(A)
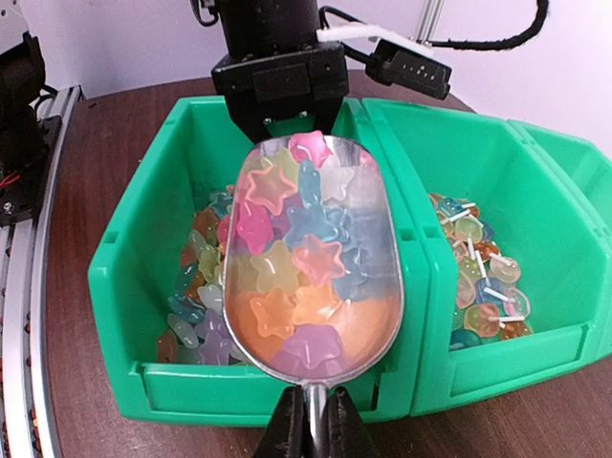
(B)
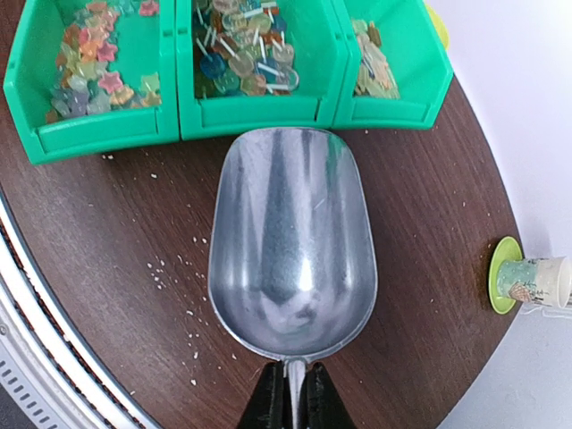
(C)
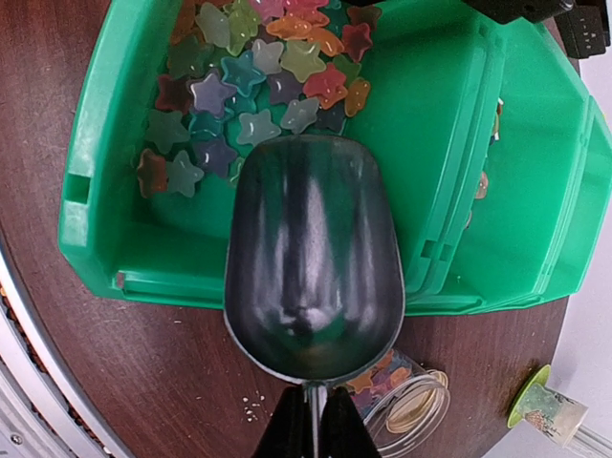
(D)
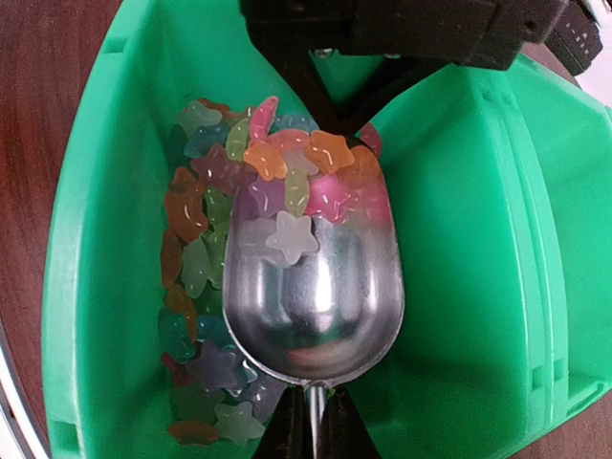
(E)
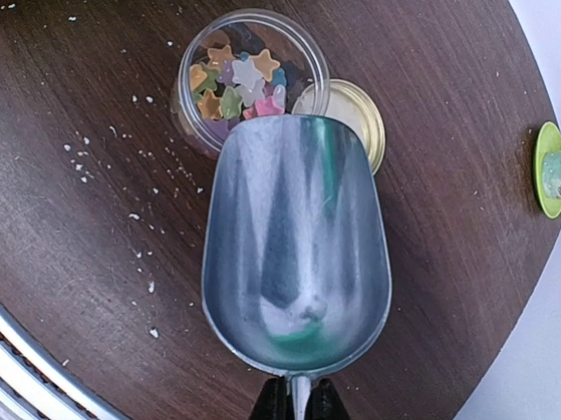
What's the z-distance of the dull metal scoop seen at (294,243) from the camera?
~4 inches
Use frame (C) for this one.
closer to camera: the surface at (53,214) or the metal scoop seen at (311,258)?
the metal scoop seen at (311,258)
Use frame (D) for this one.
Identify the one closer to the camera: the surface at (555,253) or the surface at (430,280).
the surface at (555,253)
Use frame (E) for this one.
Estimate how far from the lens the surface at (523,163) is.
~15 inches
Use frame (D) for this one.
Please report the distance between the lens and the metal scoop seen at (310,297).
~4 inches
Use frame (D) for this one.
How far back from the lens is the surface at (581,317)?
~6 inches
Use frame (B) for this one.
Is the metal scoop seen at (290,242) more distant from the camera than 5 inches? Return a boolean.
false
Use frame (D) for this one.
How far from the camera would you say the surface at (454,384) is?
~4 inches
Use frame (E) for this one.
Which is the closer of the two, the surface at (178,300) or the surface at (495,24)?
the surface at (178,300)
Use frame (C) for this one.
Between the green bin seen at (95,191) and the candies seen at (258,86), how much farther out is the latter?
~3 inches
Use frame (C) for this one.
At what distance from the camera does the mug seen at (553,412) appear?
~16 inches
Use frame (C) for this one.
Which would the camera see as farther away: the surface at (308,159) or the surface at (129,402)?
the surface at (129,402)
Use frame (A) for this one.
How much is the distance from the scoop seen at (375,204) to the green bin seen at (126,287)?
~4 inches
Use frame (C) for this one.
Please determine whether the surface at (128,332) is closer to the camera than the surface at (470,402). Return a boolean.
true
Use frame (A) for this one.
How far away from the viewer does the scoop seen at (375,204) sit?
~5 inches
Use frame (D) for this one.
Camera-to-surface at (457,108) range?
~4 inches
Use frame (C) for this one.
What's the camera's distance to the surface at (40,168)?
~5 inches
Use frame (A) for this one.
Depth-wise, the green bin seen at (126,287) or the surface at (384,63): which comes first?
the green bin seen at (126,287)
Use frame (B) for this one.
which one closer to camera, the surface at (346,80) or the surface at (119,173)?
the surface at (346,80)
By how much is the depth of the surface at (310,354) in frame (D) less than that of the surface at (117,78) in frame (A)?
14 inches
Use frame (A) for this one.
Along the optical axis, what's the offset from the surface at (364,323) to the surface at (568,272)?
~2 inches
